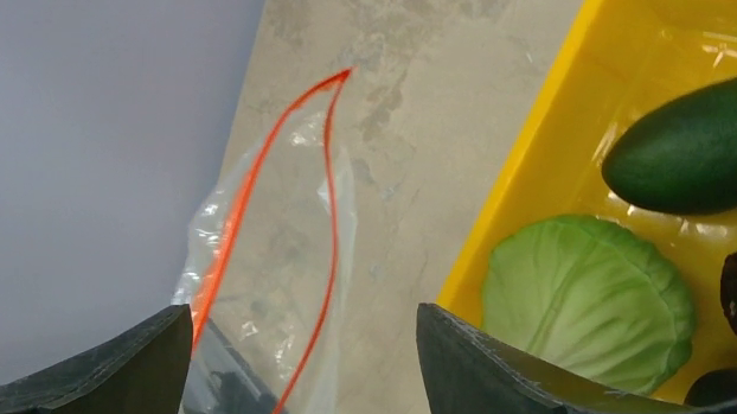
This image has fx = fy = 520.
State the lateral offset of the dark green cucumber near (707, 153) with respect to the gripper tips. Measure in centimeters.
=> right by 17.9
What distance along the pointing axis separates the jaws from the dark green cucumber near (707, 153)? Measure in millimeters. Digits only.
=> 88
